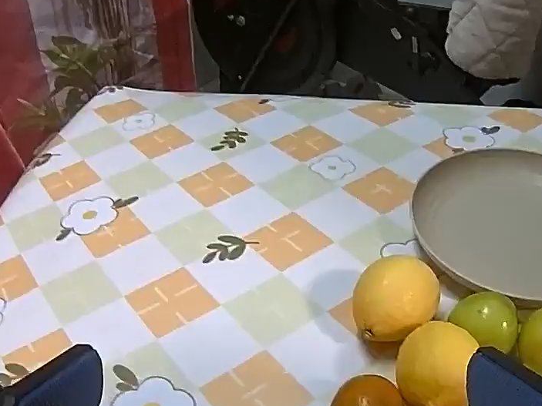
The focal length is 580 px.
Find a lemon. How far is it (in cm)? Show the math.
Location: (395, 290)
Endpoints: (352, 298), (439, 298)
Apparent size = 439 - 352 = 87 px
Real size ~ 5.8 cm
Distance from the camera = focal length * real size / apparent size = 580 * 5.8 / 87 = 38.7 cm
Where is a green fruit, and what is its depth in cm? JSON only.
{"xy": [489, 314], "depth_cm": 35.5}
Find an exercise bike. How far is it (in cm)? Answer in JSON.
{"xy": [275, 22], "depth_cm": 141.0}
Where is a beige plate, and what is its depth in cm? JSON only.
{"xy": [519, 224], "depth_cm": 47.0}
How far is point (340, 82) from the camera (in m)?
1.58
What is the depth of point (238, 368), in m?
0.39
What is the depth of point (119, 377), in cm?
38.2
